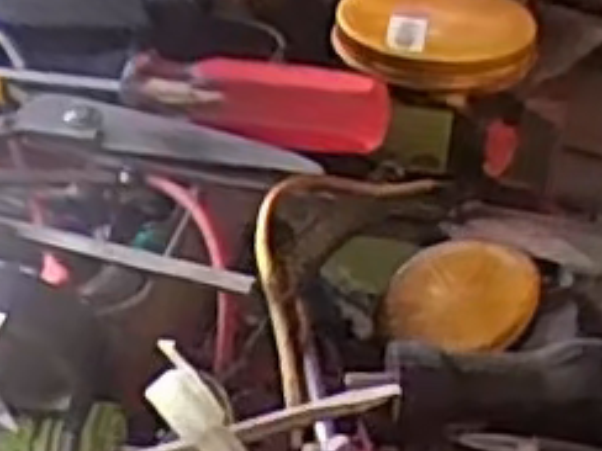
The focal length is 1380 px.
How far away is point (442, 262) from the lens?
47.3 centimetres

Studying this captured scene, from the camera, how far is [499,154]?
59.5 centimetres

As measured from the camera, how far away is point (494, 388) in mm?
424

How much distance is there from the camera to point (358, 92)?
0.47 meters

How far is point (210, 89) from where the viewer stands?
1.554ft

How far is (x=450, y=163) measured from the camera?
1.881 ft

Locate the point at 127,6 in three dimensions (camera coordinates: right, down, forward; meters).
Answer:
(-0.064, -0.081, 0.511)

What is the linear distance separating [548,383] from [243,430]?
0.10m

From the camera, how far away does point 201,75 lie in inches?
18.78

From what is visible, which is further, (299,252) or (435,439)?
(299,252)

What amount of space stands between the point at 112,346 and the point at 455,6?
25.2 cm

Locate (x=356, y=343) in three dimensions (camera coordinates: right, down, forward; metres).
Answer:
(0.019, 0.041, 0.477)

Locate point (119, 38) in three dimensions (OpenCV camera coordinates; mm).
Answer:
(-68, -70, 516)

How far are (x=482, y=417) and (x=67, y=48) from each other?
223mm

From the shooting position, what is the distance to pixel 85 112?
1.546 feet

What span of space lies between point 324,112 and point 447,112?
11.2 cm

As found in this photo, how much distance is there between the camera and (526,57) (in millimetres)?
565

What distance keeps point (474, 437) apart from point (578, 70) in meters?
0.52

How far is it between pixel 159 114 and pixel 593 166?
408 mm

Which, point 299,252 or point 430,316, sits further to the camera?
point 299,252
